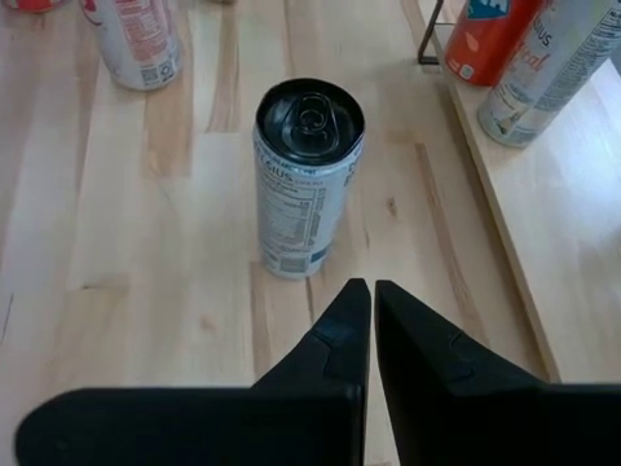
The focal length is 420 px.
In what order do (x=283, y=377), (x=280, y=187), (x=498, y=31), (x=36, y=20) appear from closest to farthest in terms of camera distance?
(x=283, y=377) → (x=280, y=187) → (x=498, y=31) → (x=36, y=20)

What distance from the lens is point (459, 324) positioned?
331 millimetres

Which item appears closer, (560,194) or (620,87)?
(560,194)

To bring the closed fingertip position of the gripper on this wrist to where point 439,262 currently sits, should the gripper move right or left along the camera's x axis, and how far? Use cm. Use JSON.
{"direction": "right", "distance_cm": 9.2}

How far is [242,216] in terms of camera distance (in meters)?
0.357

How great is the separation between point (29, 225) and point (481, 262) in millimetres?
367

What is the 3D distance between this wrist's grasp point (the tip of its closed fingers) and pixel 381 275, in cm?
24.0

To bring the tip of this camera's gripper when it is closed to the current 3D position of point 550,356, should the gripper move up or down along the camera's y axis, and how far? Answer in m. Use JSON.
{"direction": "down", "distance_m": 0.069}

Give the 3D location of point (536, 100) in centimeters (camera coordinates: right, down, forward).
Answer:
(17.4, -10.2, 30.9)

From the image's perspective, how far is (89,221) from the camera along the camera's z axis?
0.343m

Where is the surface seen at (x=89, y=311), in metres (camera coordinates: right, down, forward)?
(-0.157, 0.056, 0.312)

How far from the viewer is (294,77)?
1.423ft

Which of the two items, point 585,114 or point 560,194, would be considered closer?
point 560,194

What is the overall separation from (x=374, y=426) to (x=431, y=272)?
13.0 centimetres

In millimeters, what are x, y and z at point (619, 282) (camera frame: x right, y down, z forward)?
(240, 39, 308)

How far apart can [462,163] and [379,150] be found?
0.084 m

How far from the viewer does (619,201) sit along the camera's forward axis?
1.125 feet

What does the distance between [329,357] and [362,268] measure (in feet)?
0.929

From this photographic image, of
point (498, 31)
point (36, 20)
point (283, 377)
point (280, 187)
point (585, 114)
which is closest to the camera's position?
point (283, 377)

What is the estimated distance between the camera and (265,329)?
317 millimetres

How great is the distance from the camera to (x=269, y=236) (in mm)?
282

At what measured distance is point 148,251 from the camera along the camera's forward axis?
13.23 inches

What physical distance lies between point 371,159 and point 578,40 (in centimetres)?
18.8

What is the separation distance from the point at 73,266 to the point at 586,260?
39.5cm

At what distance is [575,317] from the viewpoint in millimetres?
293

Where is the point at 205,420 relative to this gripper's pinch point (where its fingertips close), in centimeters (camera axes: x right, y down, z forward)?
(-2.7, -0.2, -7.3)
